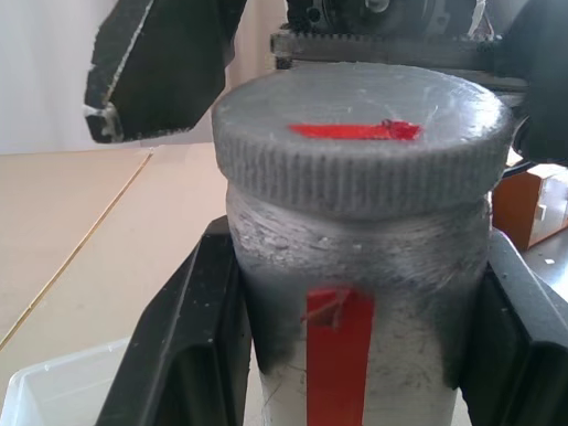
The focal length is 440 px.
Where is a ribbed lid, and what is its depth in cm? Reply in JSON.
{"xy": [374, 179], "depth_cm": 5.3}
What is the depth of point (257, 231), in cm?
6.4
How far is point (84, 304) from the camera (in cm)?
35.0
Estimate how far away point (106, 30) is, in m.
0.067
